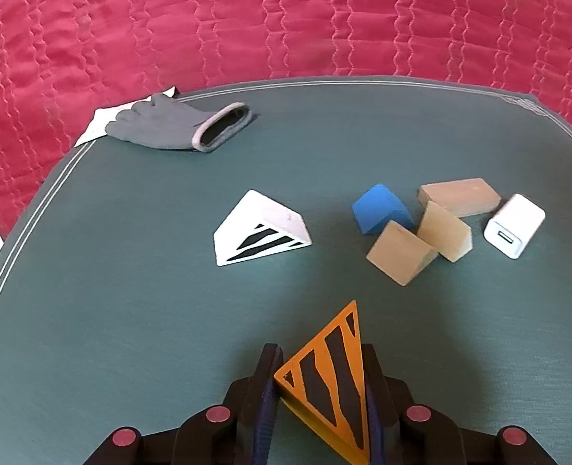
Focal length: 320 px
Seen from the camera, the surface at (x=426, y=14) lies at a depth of 39.4cm.
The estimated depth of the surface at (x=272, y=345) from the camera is 10.9cm.
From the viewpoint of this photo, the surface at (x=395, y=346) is 14.3cm away.
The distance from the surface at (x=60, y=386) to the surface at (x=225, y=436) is 13.9cm.
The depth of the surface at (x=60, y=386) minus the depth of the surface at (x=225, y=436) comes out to 6.6cm.
